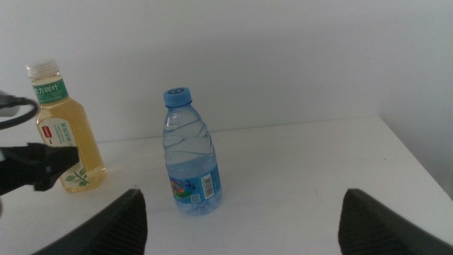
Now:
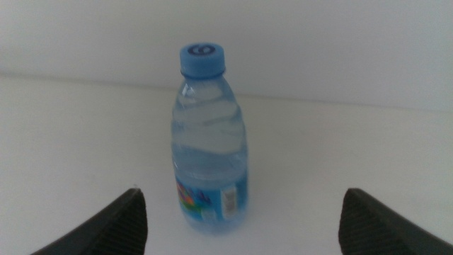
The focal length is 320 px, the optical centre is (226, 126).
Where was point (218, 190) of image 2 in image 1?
[199, 177]
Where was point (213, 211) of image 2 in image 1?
[197, 193]
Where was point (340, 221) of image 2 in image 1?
on the gripper
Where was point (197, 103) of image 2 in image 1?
[177, 121]
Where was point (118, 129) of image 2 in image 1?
[117, 166]
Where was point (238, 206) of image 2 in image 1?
[215, 191]
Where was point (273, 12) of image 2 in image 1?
[221, 64]
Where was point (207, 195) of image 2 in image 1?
[192, 182]
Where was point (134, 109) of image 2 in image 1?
[127, 150]
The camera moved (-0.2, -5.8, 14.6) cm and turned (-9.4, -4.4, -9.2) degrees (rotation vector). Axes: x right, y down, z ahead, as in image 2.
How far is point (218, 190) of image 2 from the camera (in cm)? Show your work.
In image 1: (199, 177)
Lens distortion: small
With the camera's turn undone = (199, 177) rotated by (9.4, 4.4, 9.2) degrees = (220, 121)
Parallax in y = 121 − 190 = -69 px
Pixels from centre = 121 − 126 = -5 px
Depth = (focal length × move down − pixels from centre × move ahead) ÷ parallax = (320 × (-5.8) − (-5) × 14.6) ÷ (-69) = (-1856 − (-73)) ÷ (-69) = -1783 ÷ (-69) = 25.8 cm
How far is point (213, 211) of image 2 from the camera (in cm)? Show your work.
In image 1: (197, 193)
Lens distortion: small
With the camera's turn undone = (197, 193) rotated by (9.4, 4.4, 9.2) degrees = (216, 136)
Parallax in y = 136 − 211 = -75 px
Pixels from centre = 136 − 126 = 10 px
Depth = (focal length × move down − pixels from centre × move ahead) ÷ parallax = (320 × (-5.8) − 10 × 14.6) ÷ (-75) = (-1856 − 146) ÷ (-75) = -2002 ÷ (-75) = 26.7 cm
